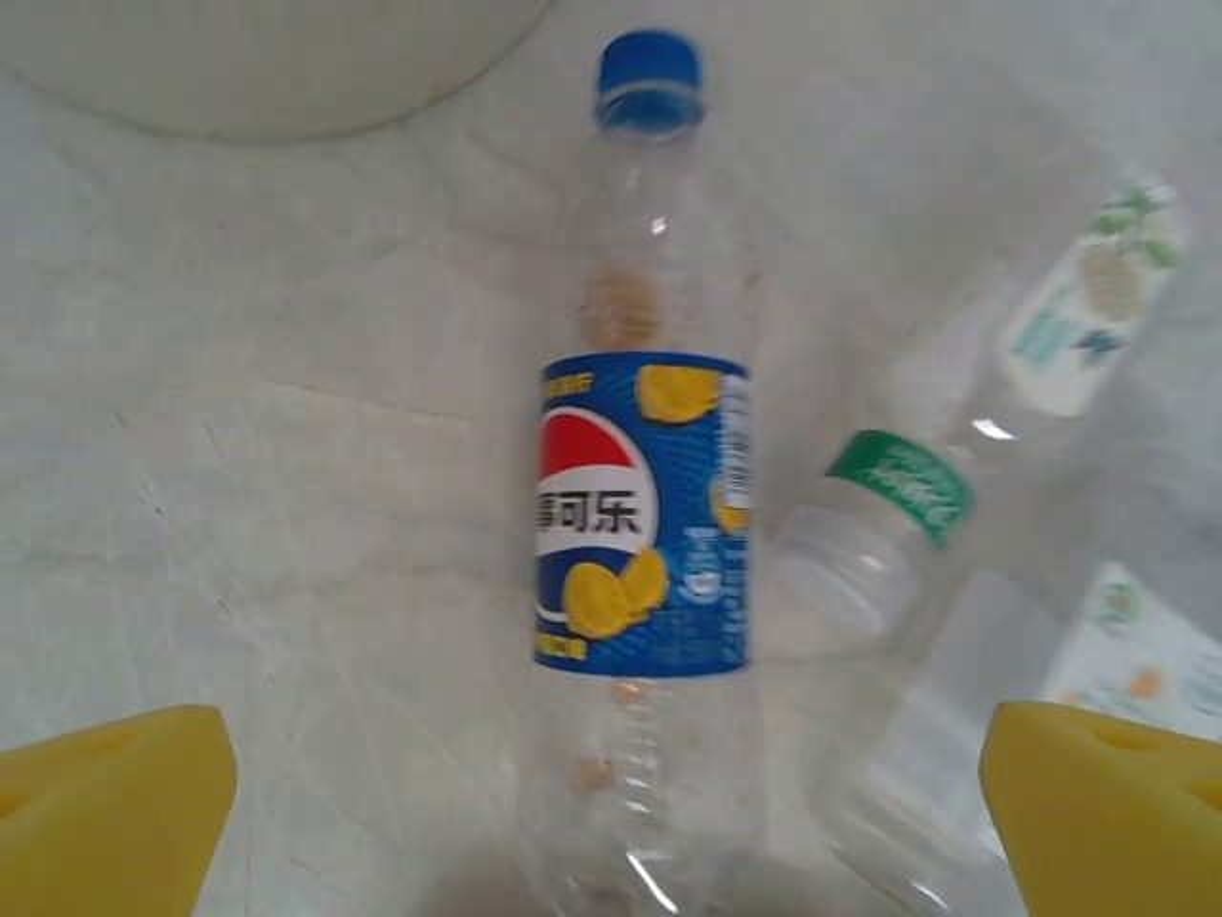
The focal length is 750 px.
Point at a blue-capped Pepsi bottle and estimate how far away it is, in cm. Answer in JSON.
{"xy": [642, 784], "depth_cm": 22.8}
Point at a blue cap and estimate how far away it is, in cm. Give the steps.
Position in the image: (655, 62)
Edges: (596, 81), (701, 81)
Apparent size = 701 - 596 = 105 px
Physical size ~ 3.0 cm
Depth = focal length * physical size / apparent size = 750 * 3.0 / 105 = 21.4 cm
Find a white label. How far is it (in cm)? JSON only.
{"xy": [1075, 329], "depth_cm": 20.6}
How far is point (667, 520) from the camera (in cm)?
17.5
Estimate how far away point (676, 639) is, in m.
0.17
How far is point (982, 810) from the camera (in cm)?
25.0
